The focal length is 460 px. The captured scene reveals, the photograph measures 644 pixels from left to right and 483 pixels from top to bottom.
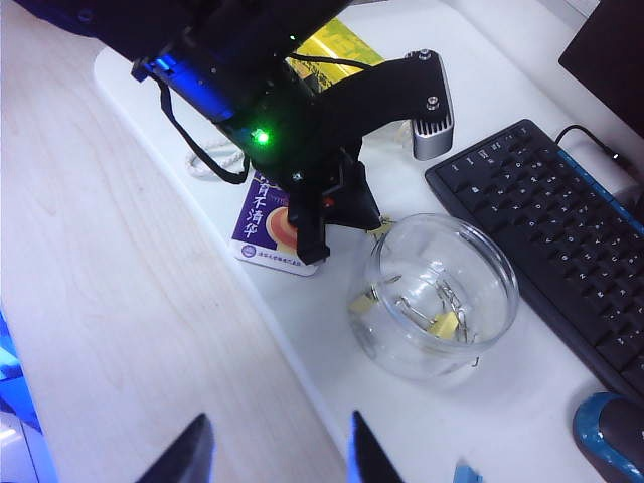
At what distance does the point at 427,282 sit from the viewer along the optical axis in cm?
36.6

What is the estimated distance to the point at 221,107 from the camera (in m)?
0.245

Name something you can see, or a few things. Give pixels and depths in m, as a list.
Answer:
- box [444,298]: 0.363 m

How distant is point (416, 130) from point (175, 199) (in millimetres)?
254

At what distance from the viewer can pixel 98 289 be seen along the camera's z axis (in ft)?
1.185

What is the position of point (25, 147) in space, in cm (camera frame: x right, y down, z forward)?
(-27.3, -8.4, 41.5)

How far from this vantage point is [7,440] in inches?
30.94

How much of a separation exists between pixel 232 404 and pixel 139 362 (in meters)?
0.076

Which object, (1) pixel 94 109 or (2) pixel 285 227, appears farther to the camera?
(1) pixel 94 109

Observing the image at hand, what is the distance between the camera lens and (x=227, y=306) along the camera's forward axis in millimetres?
380

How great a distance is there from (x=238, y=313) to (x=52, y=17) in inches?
9.73

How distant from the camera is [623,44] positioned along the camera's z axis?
398mm

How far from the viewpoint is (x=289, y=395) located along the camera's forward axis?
352 millimetres

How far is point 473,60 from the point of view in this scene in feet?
1.853

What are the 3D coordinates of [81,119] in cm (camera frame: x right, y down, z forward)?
(-23.9, -11.7, 44.6)

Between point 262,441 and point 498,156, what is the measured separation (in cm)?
32.1

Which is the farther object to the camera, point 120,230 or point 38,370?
point 120,230

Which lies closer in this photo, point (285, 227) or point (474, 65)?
point (285, 227)
